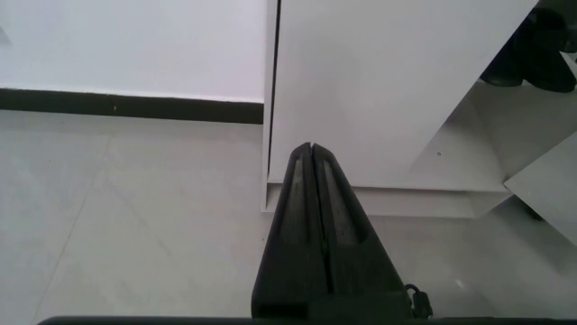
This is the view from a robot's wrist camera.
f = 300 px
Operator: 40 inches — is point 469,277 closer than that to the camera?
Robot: yes
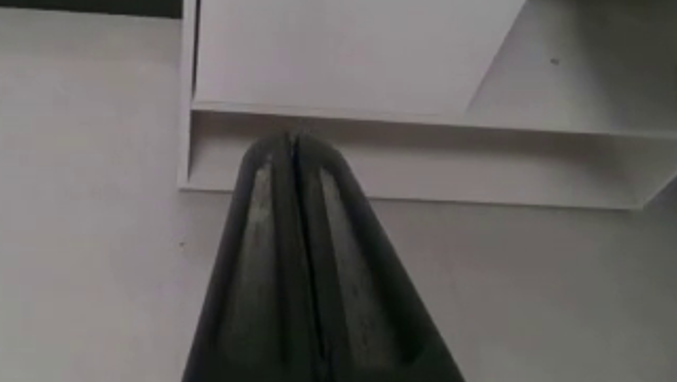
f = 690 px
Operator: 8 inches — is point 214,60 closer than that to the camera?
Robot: no
